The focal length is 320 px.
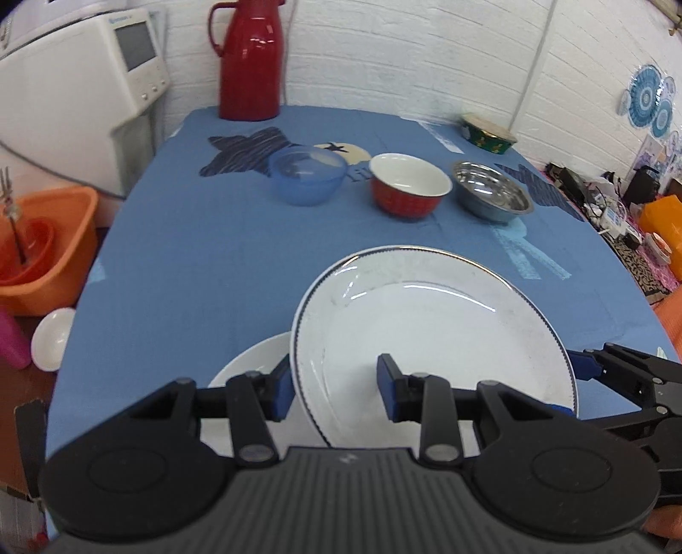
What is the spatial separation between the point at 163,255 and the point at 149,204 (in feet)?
0.36

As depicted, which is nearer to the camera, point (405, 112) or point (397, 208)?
point (397, 208)

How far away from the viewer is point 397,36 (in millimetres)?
580

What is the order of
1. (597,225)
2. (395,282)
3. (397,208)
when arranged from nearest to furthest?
(395,282)
(397,208)
(597,225)

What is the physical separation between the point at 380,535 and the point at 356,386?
0.373 ft

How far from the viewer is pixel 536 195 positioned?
578mm

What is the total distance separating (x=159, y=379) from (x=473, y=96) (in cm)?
93.2

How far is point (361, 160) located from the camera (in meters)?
0.51

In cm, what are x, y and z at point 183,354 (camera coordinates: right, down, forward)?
(-13.5, 5.7, 22.7)

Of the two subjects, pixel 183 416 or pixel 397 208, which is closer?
pixel 183 416

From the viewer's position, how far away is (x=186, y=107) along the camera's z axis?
606 millimetres

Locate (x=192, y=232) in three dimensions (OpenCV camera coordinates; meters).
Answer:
(-0.178, -0.057, 0.322)

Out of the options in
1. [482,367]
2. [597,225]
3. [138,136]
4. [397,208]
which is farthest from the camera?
[597,225]

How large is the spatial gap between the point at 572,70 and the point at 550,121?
211mm

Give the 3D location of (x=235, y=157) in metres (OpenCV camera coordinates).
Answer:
(-0.182, -0.199, 0.450)

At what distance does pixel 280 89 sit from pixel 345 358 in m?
0.65

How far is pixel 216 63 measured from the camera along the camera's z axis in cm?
54.7

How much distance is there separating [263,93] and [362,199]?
362 mm

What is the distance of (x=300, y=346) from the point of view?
5.60 inches

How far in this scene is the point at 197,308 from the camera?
0.852ft

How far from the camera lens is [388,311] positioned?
7.46 inches

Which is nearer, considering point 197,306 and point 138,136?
point 197,306

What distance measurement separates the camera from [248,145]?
489mm
